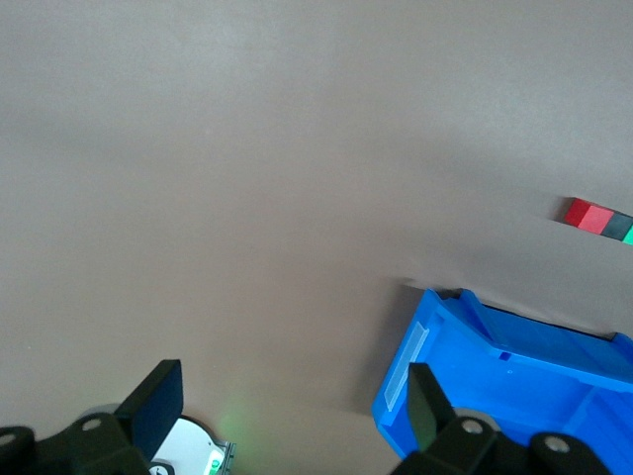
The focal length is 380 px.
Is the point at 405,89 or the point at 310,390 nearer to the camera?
the point at 405,89

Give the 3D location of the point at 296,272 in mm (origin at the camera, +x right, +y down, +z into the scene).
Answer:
(-34, 46, 569)

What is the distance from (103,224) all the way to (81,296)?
136 millimetres

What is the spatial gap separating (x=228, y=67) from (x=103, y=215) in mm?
279

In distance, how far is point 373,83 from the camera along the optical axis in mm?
473

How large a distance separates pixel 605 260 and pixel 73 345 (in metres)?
0.839

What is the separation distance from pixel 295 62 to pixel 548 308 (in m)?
0.502

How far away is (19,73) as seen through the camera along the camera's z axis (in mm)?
489

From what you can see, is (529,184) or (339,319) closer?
(529,184)

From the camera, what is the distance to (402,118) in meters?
0.486

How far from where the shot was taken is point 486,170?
50.3cm

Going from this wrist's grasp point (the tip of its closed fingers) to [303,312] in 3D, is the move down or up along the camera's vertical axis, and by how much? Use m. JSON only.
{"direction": "down", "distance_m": 0.046}

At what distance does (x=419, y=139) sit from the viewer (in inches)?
19.42

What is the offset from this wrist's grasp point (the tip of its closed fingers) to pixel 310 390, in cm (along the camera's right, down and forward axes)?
(-0.6, 18.9, 48.2)

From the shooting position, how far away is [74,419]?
698 millimetres

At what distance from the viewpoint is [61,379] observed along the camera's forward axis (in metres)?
0.665

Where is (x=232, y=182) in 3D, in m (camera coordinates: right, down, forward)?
(-0.119, -0.081, 0.526)

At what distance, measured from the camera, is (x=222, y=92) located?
1.592ft

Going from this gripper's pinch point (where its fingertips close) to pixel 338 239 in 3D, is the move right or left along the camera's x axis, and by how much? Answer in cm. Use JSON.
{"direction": "right", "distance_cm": 3.8}

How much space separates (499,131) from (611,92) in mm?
136

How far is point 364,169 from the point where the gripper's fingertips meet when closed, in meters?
0.388

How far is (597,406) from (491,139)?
462 millimetres

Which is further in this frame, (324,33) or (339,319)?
(339,319)

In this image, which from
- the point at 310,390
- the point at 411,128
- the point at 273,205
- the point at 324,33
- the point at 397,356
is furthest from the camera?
the point at 310,390

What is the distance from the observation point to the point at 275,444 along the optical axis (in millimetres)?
695

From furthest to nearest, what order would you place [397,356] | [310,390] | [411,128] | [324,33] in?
[310,390]
[397,356]
[411,128]
[324,33]

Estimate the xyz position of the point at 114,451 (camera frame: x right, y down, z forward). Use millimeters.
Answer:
(-49, 50, 90)
